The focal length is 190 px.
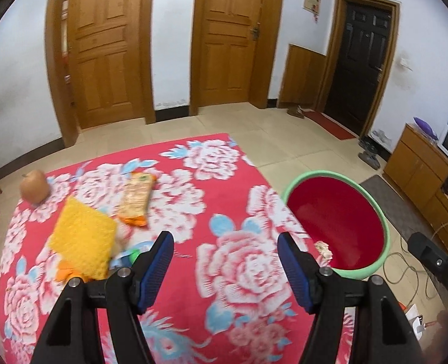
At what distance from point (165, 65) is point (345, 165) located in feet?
6.018

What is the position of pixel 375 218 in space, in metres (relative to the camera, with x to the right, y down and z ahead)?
(0.326, 0.077, 0.302)

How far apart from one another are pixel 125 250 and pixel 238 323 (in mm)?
165

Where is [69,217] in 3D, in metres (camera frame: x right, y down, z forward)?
(-0.183, 0.040, 0.163)

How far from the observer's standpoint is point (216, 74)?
6.161ft

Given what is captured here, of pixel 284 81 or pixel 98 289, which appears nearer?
pixel 98 289

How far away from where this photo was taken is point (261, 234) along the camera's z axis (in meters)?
0.246

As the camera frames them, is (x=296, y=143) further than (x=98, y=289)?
Yes

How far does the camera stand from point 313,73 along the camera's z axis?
203.9 cm

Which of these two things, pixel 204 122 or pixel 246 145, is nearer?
pixel 246 145

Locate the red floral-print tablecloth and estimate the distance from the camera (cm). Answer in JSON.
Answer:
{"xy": [199, 203], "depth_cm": 28.1}

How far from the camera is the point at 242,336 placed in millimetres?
145

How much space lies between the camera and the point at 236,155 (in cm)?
38.5

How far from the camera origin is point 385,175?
4.366ft

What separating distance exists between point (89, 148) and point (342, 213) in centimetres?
181.7

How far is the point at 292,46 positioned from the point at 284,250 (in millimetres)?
2410

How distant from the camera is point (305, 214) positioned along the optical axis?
438 mm

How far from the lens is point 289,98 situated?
222.8cm
